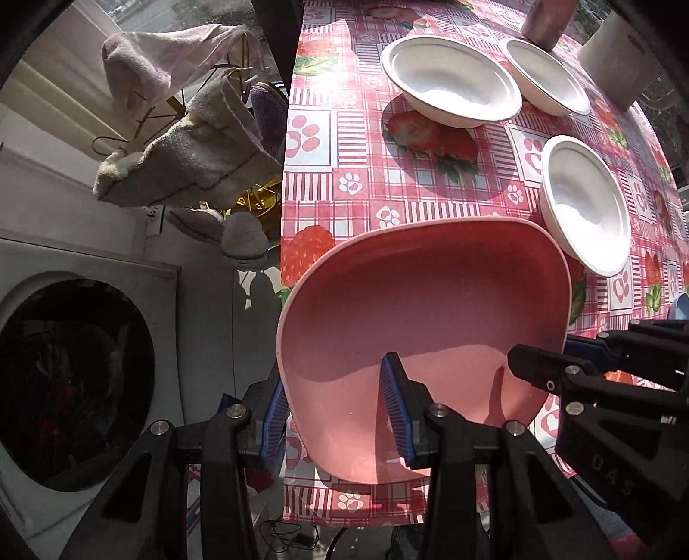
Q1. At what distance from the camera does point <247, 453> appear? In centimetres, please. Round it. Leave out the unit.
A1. 6

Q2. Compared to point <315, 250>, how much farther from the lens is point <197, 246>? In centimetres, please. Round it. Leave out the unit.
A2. 62

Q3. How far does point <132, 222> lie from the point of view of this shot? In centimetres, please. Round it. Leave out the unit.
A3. 74

